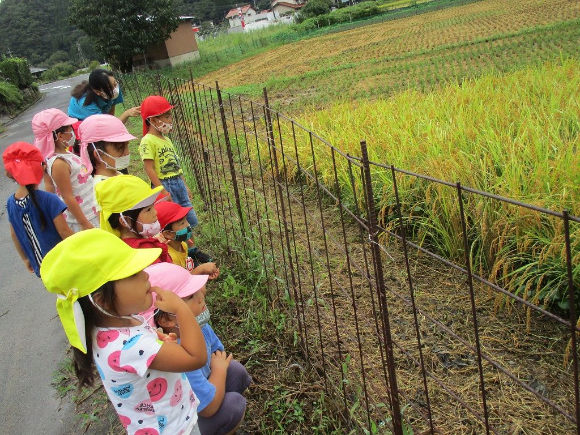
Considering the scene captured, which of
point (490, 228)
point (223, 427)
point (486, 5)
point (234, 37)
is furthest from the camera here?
point (234, 37)

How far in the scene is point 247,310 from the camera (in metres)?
3.17

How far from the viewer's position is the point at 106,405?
2.68 meters

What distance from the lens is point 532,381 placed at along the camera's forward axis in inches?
89.1

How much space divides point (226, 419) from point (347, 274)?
5.46 ft

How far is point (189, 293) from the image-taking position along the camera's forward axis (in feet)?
6.01

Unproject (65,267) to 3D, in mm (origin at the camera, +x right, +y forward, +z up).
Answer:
(-626, 1386, -140)

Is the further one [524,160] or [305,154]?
[305,154]

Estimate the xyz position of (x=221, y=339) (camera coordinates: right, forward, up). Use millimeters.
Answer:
(-406, 2953, -725)

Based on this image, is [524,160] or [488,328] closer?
[488,328]

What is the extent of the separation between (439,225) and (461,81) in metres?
4.96

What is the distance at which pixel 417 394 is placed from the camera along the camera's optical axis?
2330 mm

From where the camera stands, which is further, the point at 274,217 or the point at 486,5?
the point at 486,5

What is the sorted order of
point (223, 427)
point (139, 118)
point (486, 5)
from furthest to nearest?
point (486, 5) → point (139, 118) → point (223, 427)

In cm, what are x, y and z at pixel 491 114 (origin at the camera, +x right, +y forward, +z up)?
(183, 451, 93)

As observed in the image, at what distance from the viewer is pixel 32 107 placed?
22.4m

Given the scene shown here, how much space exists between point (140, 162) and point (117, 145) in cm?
509

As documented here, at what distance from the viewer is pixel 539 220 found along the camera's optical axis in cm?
280

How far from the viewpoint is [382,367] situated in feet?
8.20

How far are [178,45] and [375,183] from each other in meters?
31.2

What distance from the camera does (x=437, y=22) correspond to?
69.5 feet

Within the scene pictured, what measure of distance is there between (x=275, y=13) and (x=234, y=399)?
78.4 meters

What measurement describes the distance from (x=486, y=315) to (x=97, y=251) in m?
2.16
